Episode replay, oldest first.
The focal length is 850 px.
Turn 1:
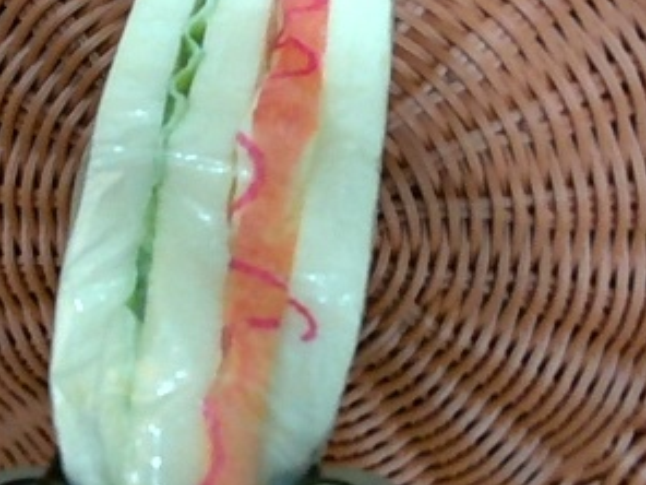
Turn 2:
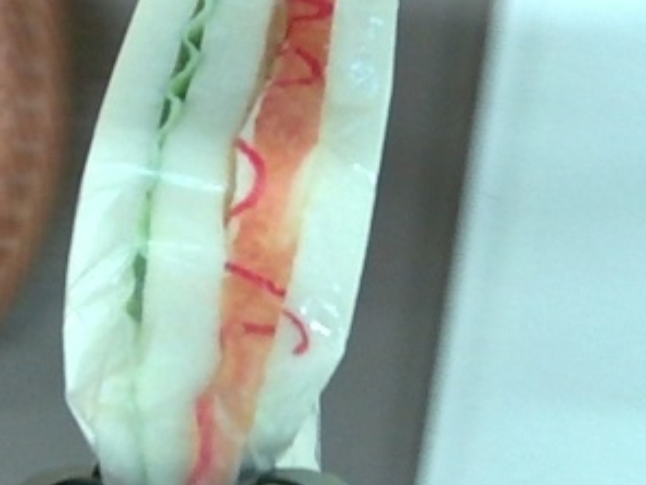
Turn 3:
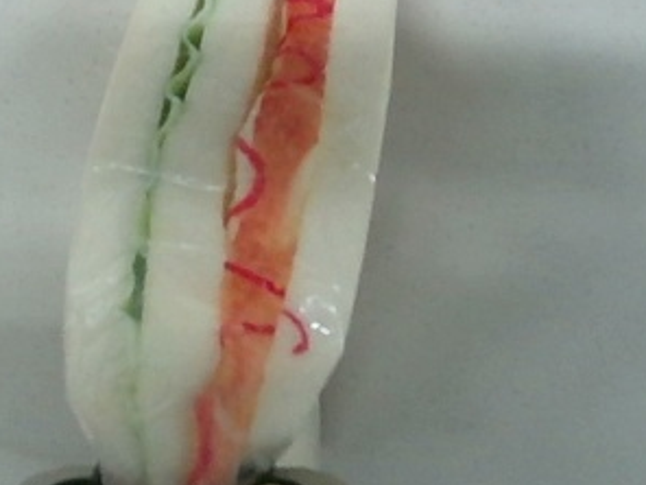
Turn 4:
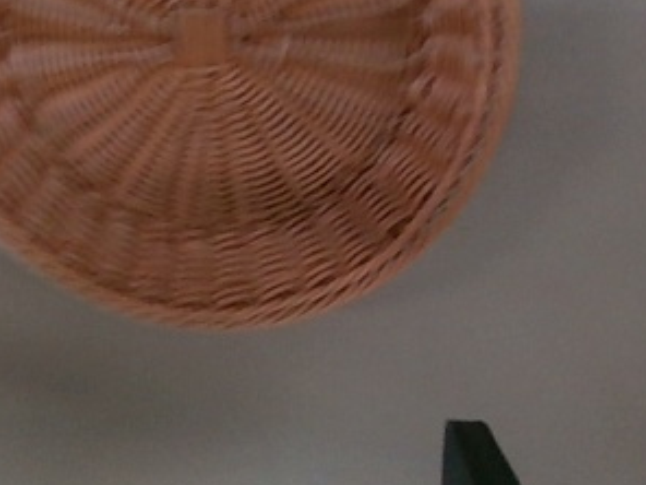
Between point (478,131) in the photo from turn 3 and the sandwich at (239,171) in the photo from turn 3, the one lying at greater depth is point (478,131) in the photo from turn 3.
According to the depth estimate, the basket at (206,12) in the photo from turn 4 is 41.4cm from the camera.
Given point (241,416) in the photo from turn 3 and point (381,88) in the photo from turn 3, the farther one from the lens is point (381,88) in the photo from turn 3.
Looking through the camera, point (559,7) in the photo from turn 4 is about 42.6cm away.
